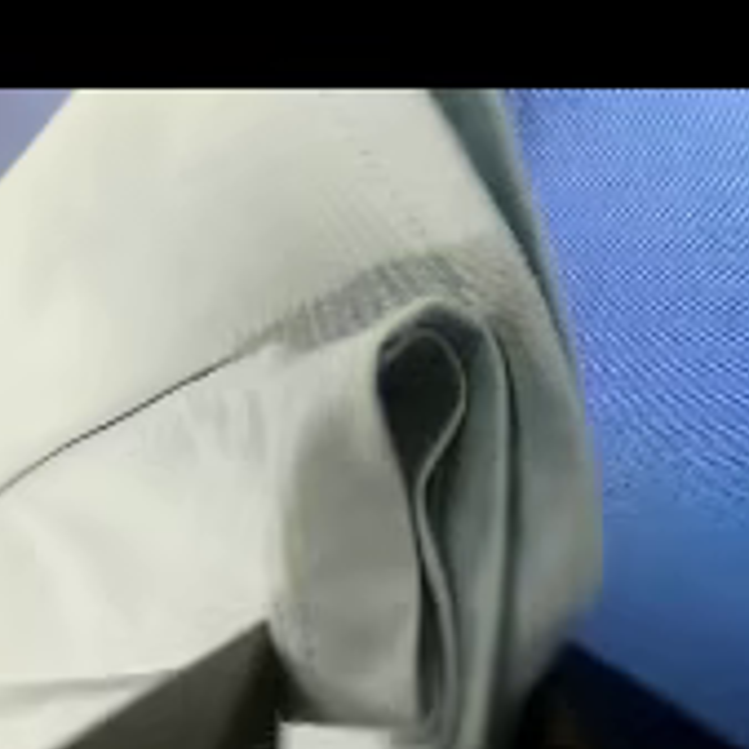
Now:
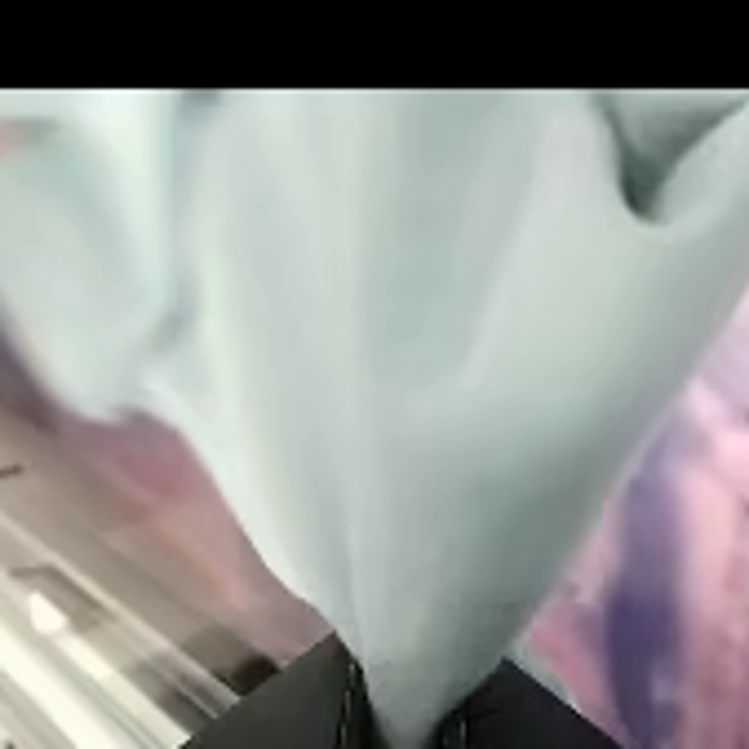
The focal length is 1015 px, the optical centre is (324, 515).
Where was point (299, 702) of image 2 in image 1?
on the gripper
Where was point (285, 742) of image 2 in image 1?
on the gripper
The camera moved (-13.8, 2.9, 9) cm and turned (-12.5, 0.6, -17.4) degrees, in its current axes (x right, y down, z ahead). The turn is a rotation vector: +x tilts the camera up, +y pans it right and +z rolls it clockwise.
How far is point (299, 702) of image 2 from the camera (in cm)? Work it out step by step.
In image 1: it moves with the camera, so can't triangulate
Depth by eye ≈ 13.5 cm
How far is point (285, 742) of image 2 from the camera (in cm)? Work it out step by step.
In image 1: it moves with the camera, so can't triangulate
Depth by eye ≈ 12.3 cm
